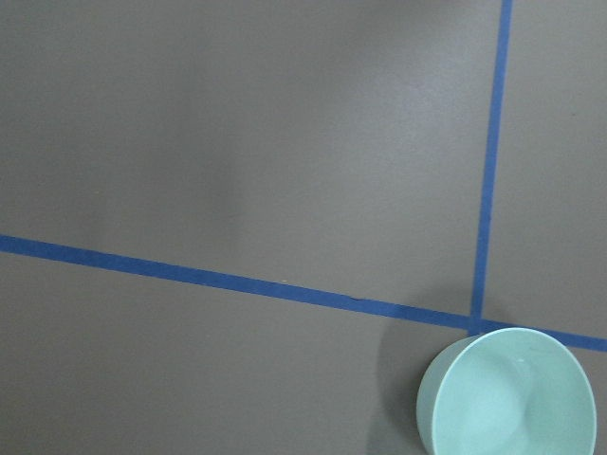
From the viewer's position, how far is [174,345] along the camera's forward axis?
0.284 m

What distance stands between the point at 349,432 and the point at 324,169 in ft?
0.603

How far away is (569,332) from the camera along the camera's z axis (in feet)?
1.124

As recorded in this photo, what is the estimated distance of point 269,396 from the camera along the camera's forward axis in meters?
0.292

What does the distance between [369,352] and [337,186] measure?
0.393ft

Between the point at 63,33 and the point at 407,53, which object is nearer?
the point at 63,33

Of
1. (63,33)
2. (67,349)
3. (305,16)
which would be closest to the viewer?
(67,349)

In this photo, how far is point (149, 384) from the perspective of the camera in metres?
0.279

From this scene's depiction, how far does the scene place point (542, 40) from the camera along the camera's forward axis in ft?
1.209

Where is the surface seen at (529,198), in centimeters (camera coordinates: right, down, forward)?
(17.9, -2.4, 34.9)

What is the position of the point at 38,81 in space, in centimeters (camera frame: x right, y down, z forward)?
(-17.3, -9.7, 28.6)

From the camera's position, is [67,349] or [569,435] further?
[569,435]

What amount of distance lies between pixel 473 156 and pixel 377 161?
0.260 ft

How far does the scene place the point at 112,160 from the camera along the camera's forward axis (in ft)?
0.950

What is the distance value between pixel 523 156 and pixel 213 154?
0.242m

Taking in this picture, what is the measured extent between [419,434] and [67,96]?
33.2 cm

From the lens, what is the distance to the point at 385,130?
331 millimetres

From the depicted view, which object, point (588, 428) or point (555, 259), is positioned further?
point (555, 259)

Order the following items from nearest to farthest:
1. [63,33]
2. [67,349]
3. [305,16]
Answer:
[67,349], [63,33], [305,16]

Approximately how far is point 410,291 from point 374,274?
3.0 centimetres

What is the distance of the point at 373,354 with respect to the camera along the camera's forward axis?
31.0 cm

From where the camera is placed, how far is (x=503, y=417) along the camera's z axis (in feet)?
1.044

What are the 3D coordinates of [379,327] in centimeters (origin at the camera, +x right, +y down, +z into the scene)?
(5.4, 7.0, 31.3)
